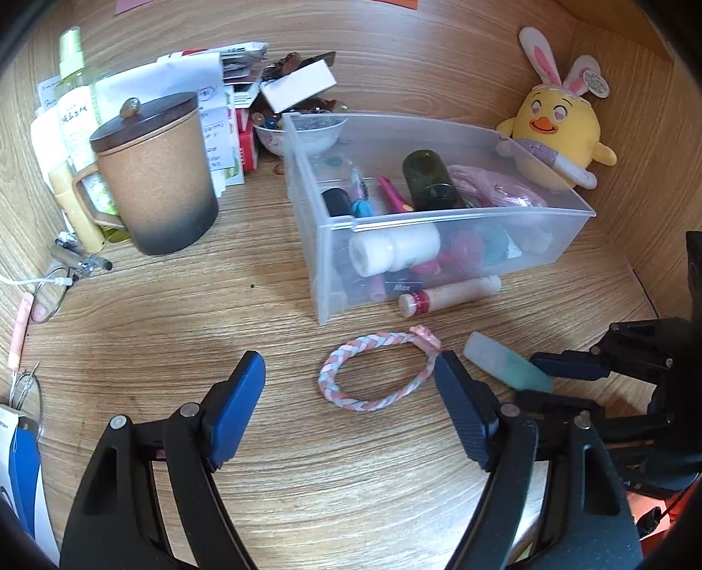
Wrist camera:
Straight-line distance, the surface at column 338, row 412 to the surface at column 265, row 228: 15.3 cm.
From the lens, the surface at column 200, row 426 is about 6.5 cm away.
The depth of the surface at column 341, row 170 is 26.0 cm.
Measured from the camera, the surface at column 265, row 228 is 21.3 cm away.
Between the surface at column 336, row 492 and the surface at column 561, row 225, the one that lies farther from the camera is the surface at column 561, row 225.
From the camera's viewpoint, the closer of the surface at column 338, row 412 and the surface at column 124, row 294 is the surface at column 338, row 412.
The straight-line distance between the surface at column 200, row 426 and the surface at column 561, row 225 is 25.4 cm.
